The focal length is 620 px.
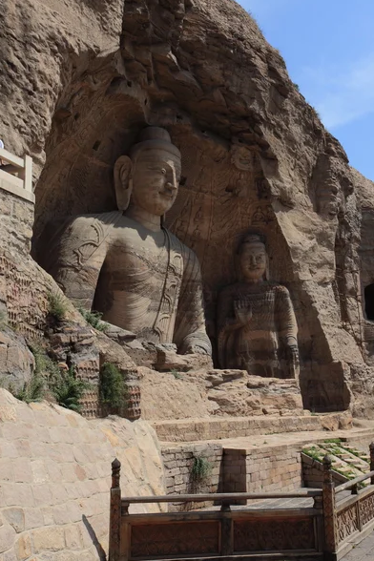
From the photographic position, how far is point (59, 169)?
10983mm

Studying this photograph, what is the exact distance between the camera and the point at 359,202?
17.9m

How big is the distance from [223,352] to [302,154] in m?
4.93

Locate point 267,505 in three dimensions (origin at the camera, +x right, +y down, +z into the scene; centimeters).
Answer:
(92, 256, 702)

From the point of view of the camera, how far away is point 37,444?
15.3 ft

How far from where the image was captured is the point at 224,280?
47.1 feet

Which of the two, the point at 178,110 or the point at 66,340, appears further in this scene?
the point at 178,110

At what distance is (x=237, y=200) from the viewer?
13.8m

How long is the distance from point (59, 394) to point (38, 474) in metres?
1.77

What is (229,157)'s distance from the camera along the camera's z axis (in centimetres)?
1313

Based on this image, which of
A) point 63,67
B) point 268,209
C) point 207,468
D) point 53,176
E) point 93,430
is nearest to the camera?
point 93,430

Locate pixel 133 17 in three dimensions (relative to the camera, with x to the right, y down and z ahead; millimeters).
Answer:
(-905, -4415, 10373)

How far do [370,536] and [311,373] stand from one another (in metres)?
8.28

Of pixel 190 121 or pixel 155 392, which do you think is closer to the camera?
pixel 155 392

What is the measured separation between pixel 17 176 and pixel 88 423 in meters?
2.80

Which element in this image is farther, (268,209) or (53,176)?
(268,209)

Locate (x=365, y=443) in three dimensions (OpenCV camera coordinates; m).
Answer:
(3.25, 2.96, 11.19)

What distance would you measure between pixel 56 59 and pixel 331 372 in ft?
29.7

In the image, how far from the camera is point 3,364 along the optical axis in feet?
17.2

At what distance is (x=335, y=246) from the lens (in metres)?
16.0

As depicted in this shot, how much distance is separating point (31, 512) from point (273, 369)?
9.74 meters

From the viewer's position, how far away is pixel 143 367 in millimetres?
9269

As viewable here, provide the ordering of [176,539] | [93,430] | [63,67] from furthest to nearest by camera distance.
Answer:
[63,67] > [93,430] > [176,539]
